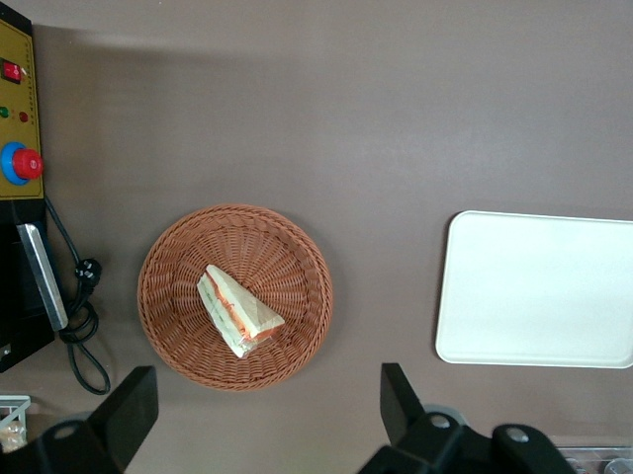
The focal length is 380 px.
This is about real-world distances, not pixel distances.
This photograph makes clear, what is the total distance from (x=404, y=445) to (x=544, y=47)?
0.70 metres

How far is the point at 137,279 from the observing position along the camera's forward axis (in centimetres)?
56.1

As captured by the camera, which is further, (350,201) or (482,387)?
(482,387)

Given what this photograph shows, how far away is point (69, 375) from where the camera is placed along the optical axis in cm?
63.3

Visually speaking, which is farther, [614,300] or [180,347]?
[614,300]

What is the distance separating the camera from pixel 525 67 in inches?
23.72

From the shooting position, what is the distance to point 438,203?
2.054 ft

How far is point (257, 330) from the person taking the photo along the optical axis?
0.51m

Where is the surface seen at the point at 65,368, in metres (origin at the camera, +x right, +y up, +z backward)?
(-0.420, -0.210, -0.631)

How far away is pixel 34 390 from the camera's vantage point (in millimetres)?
633

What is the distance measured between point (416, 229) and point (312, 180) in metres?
0.19

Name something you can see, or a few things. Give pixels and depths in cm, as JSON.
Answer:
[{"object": "tray", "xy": [537, 289], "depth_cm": 65.5}]

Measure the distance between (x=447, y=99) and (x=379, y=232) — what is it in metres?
0.24

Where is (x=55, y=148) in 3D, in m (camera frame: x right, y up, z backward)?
(-0.403, 0.143, -0.582)

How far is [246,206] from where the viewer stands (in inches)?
21.84

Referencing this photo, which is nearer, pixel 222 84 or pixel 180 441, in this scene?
pixel 222 84

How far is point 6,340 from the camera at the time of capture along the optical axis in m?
0.51

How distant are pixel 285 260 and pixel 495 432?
518 mm
